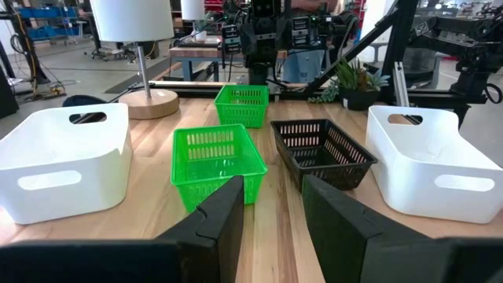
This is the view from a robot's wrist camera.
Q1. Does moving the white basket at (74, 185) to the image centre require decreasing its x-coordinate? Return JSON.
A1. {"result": "no"}

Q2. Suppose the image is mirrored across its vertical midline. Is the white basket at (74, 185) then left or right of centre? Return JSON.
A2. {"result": "right"}

